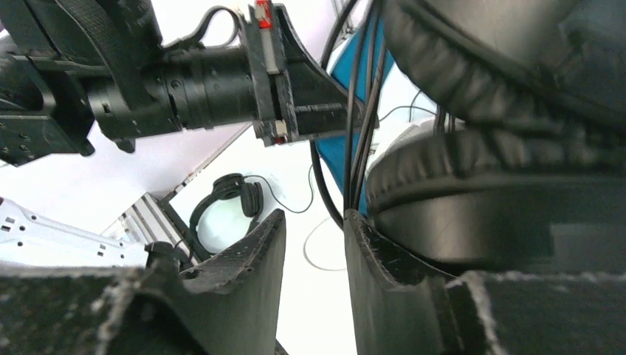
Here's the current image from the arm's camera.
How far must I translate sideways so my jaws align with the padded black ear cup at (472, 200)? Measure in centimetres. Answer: right by 4.6 cm
